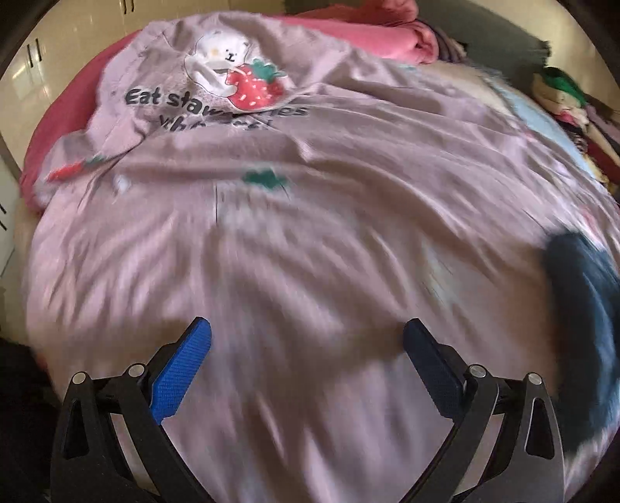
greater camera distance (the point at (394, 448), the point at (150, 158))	the point at (150, 158)
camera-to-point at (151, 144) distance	19.0 cm
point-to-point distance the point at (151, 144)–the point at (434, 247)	27.9 cm
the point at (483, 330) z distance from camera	11.6 cm
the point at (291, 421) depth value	9.4 cm
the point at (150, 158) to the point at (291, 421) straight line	24.3 cm
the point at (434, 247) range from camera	14.9 cm
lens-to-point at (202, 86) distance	19.2 cm
